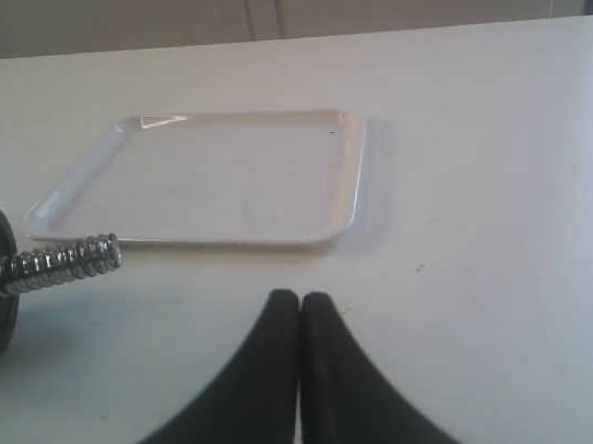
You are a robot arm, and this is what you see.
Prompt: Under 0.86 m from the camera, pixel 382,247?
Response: Yes

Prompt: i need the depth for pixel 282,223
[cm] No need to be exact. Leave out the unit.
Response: 39

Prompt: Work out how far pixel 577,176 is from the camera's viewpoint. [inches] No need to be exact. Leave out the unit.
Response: 15

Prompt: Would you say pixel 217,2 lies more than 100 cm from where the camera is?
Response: No

